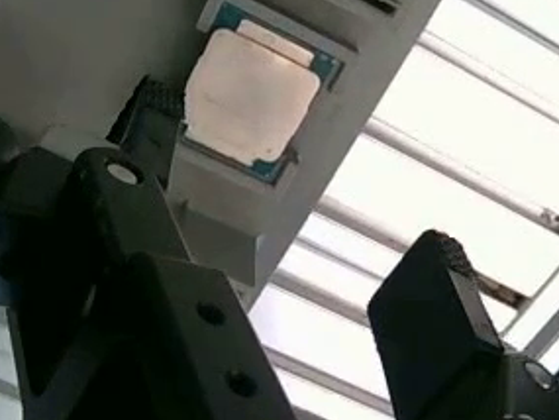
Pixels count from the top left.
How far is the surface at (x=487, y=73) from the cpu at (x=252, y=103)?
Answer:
9.2 cm
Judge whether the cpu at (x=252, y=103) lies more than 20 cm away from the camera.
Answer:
yes
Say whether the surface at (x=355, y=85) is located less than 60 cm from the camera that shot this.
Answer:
yes
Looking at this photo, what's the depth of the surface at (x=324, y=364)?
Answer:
36.3 cm
